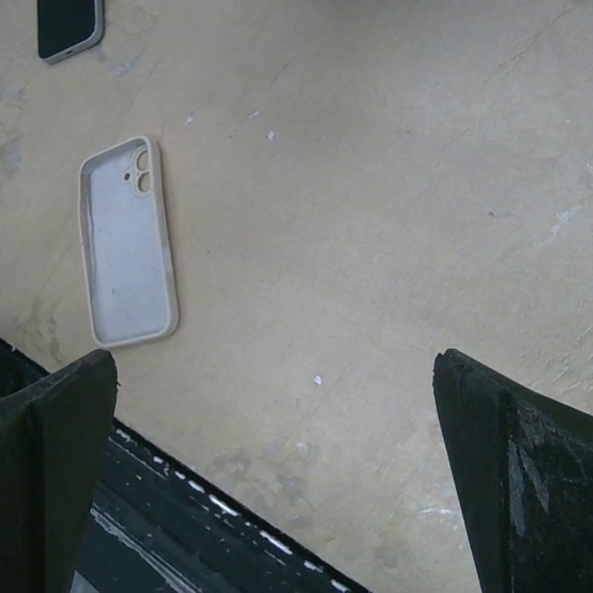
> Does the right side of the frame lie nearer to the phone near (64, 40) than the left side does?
no
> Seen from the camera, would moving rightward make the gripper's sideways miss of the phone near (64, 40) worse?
yes
